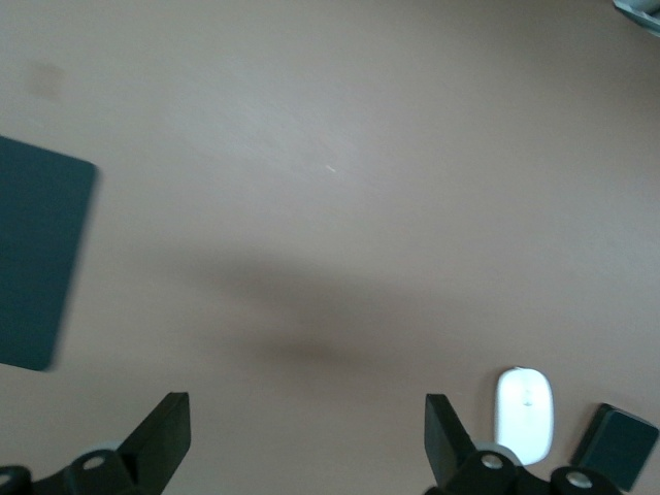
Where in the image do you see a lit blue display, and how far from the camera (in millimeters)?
This image doesn't seem to have a lit blue display in it.
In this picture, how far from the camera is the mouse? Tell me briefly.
Roughly 420mm.
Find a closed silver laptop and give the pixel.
There isn't a closed silver laptop in this view.
